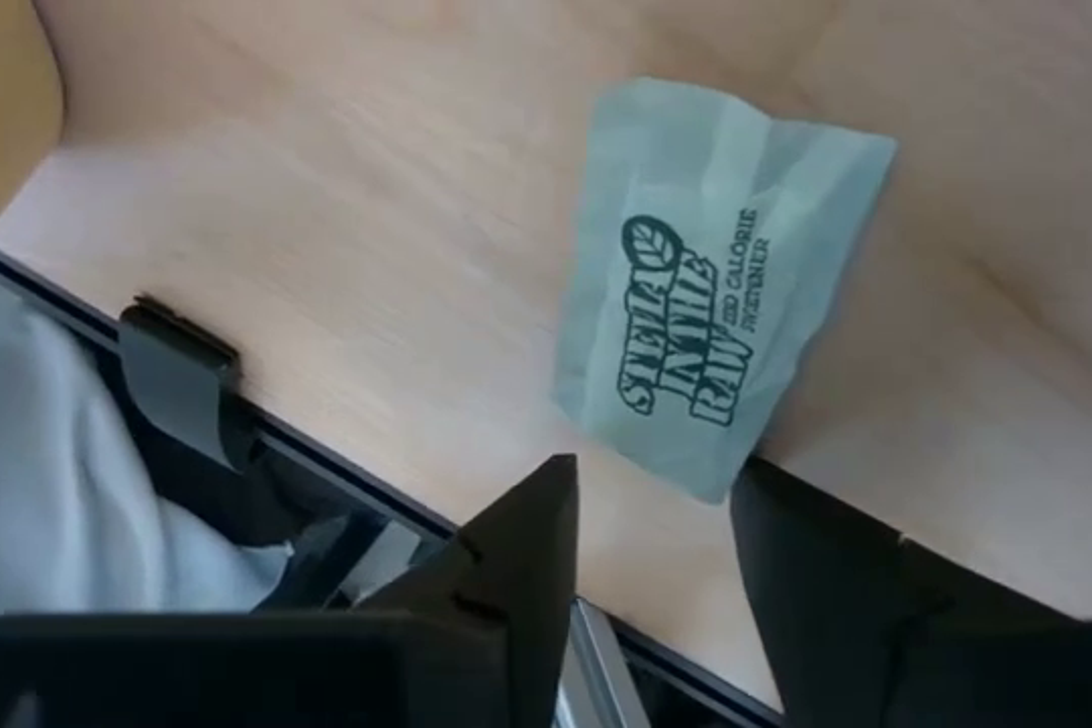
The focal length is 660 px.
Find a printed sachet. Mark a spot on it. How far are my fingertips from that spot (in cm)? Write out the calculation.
Where the fingertips would meet: at (651, 478), depth ≈ 10.9 cm
Printed sachet: at (718, 284), depth ≈ 8.7 cm
Ahead = object depth − fingertip depth = 8.7 − 10.9 = -2.2 cm
Right of the fingertips ≈ 0.7 cm
Down from the fingertips ≈ -2.9 cm
Distance = √(ahead² + right² + down²) = √((-2.2)² + 0.7² + (-2.9)²) = 3.7 cm
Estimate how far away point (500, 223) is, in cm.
9.1
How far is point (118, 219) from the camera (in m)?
0.121
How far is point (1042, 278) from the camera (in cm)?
7.1
